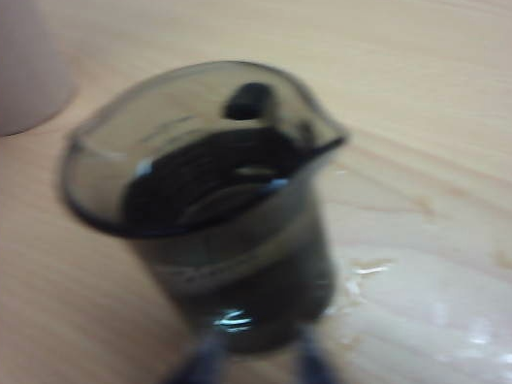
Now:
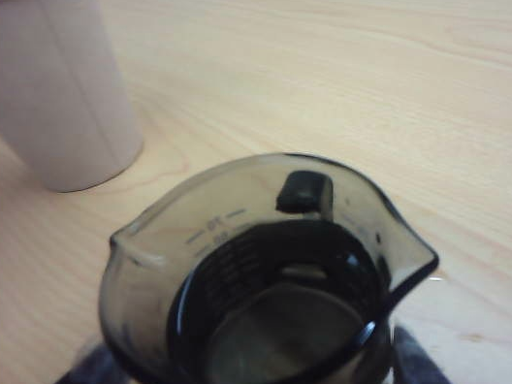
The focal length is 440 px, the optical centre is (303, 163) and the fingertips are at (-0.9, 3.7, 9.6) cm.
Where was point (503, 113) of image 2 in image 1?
[406, 38]
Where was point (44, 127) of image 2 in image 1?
out of view
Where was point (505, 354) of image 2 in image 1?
[389, 218]
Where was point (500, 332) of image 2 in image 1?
[387, 203]
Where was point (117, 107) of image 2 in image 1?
[44, 50]
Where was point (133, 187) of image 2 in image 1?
[69, 126]
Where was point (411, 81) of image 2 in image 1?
[328, 16]
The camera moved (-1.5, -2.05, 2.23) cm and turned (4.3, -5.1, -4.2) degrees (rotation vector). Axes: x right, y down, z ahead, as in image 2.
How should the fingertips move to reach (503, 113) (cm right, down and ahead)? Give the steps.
Match in image 1: (406, 38)
Lens distortion: small
Corrected for the turn = (406, 38) rotated by (-4.3, 5.1, 4.2) degrees = (454, 80)
Parallax in x = 454 - 503 = -49 px
Pixels from centre = 454 - 303 = 151 px
Depth = (focal length * move right - pixels from centre * move ahead) / parallax = (440 * (-1.5) - 151 * 2.23) / (-49) = (-660 - 336.73) / (-49) = -996.73 / (-49) = 20.3 cm
Right of the camera = (x - centre x) * depth / focal length = (503 - 303) * 20.3 / 440 = 9.2 cm
Down from the camera = (y - centre y) * depth / focal length = (113 - 163) * 20.3 / 440 = -2.3 cm
Offset = (right, down, depth) - fingertips = (9.2, -2.3, 20.3) - (-0.9, 3.7, 9.6) = (10.1, -6.0, 10.7) cm
Between the fingers? no
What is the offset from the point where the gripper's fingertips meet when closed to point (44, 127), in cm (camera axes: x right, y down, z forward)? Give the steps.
Match in image 1: out of view, so can't triangulate
Estimated depth: about 18.5 cm
Right of the camera = (x - centre x) * depth / focal length = (44 - 303) * 18.5 / 440 = -10.9 cm
Down from the camera = (y - centre y) * depth / focal length = (127 - 163) * 18.5 / 440 = -1.5 cm
Offset = (right, down, depth) - fingertips = (-10.9, -1.5, 18.5) - (-0.9, 3.7, 9.6) = (-10.0, -5.2, 8.9) cm
Between the fingers? no
